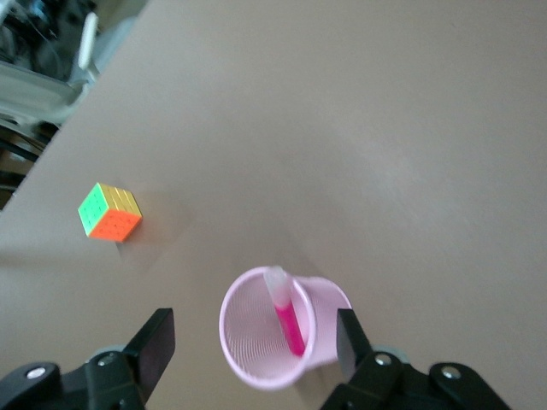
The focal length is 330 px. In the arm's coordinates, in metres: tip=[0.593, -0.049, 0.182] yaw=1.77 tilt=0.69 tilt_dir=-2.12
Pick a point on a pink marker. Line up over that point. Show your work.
Pink marker: at (278, 279)
Spot straight below the gripper: (368, 331)
Offset right in the image ~ -0.033 m
Offset up in the image ~ 0.039 m
Image right, in the arm's axes = (cos(yaw), sin(yaw)) = (cos(1.77), sin(1.77)) = (-0.198, 0.980)
Image up, in the arm's axes = (-sin(yaw), cos(yaw)) = (-0.980, -0.198)
Move = offset right * image right + offset up * image up = -0.033 * (-0.198, 0.980) + 0.039 * (-0.980, -0.198) = (-0.032, -0.040) m
New position = tip + move = (0.593, -0.049) + (-0.032, -0.040) = (0.561, -0.089) m
Length of the move = sqrt((-0.032)**2 + (-0.040)**2) = 0.051 m
Lined up already (within 0.02 m)? 0.051 >= 0.02, so no
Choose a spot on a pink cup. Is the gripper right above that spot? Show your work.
Pink cup: at (255, 348)
Spot straight below the gripper: (368, 331)
Offset right in the image ~ -0.089 m
Offset up in the image ~ -0.012 m
Image right, in the arm's axes = (cos(yaw), sin(yaw)) = (cos(1.77), sin(1.77)) = (-0.198, 0.980)
Image up, in the arm's axes = (-sin(yaw), cos(yaw)) = (-0.980, -0.198)
Move = offset right * image right + offset up * image up = -0.089 * (-0.198, 0.980) + (-0.012) * (-0.980, -0.198) = (0.029, -0.085) m
New position = tip + move = (0.593, -0.049) + (0.029, -0.085) = (0.622, -0.134) m
Length of the move = sqrt(0.029**2 + (-0.085)**2) = 0.090 m
Lined up (within 0.02 m)? 0.090 >= 0.02, so no
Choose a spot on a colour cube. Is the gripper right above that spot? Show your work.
Colour cube: at (108, 213)
Spot straight below the gripper: (368, 331)
Offset right in the image ~ -0.342 m
Offset up in the image ~ 0.170 m
Image right, in the arm's axes = (cos(yaw), sin(yaw)) = (cos(1.77), sin(1.77)) = (-0.198, 0.980)
Image up, in the arm's axes = (-sin(yaw), cos(yaw)) = (-0.980, -0.198)
Move = offset right * image right + offset up * image up = -0.342 * (-0.198, 0.980) + 0.170 * (-0.980, -0.198) = (-0.099, -0.369) m
New position = tip + move = (0.593, -0.049) + (-0.099, -0.369) = (0.494, -0.418) m
Length of the move = sqrt((-0.099)**2 + (-0.369)**2) = 0.382 m
Lined up (within 0.02 m)? 0.382 >= 0.02, so no
